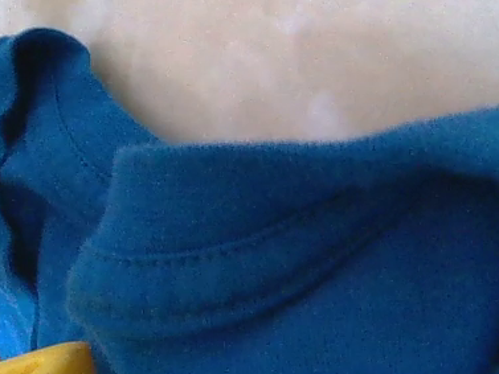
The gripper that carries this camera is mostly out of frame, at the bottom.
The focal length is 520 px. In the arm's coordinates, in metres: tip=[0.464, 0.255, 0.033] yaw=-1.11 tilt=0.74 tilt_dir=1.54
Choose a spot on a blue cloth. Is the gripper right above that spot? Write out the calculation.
Blue cloth: pixel (330, 311)
Where the gripper would land: (285, 368)
Offset right in the image ≈ 0.014 m
Offset up in the image ≈ 0.017 m
Image right, in the arm's axes = (cos(yaw), sin(yaw)) = (cos(-1.11), sin(-1.11)) = (0.445, -0.896)
Image up, in the arm's axes = (-sin(yaw), cos(yaw)) = (0.896, 0.445)
Move = offset right × image right + offset up × image up = 0.014 × (0.445, -0.896) + 0.017 × (0.896, 0.445) = (0.021, -0.005) m
Target = tip + move = (0.464, 0.255) + (0.021, -0.005) = (0.485, 0.250) m
Length of the move = √(0.021² + (-0.005)²) = 0.022 m
Lined up (within 0.02 m)? 0.022 ≥ 0.02, so no
